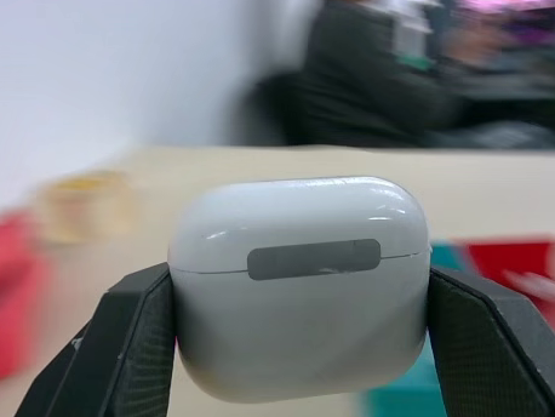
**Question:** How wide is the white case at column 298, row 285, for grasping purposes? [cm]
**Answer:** 4.9 cm

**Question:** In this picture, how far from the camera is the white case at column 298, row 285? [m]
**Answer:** 0.088 m

